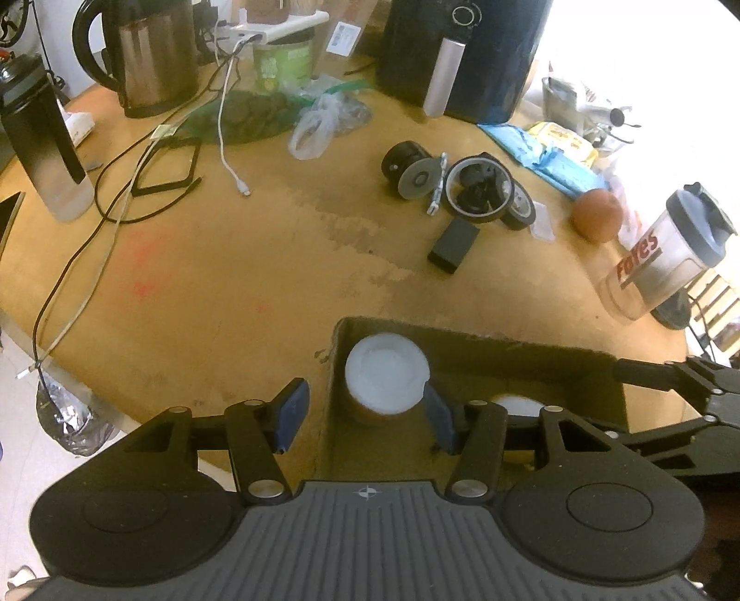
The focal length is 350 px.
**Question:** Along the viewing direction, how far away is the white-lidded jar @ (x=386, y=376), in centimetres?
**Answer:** It's roughly 21.2 cm from the lens.

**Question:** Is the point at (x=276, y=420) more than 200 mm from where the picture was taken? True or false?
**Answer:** False.

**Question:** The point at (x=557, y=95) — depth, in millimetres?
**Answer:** About 456 mm from the camera.

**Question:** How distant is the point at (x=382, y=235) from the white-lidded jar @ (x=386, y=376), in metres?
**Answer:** About 0.184 m, straight-line.

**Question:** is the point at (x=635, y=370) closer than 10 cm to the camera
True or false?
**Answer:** False.

